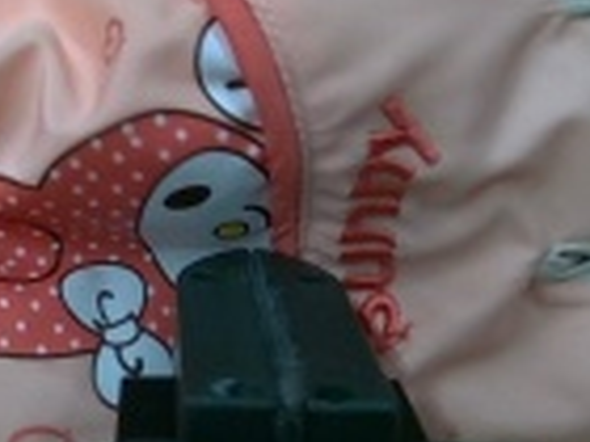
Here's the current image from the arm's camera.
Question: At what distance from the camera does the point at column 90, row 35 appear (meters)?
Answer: 0.081 m

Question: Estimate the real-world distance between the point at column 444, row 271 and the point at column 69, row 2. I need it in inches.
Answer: 1.9 in

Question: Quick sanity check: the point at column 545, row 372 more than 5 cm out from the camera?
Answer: Yes

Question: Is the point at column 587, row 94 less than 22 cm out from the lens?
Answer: Yes

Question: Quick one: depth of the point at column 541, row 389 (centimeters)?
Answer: 10.2 cm

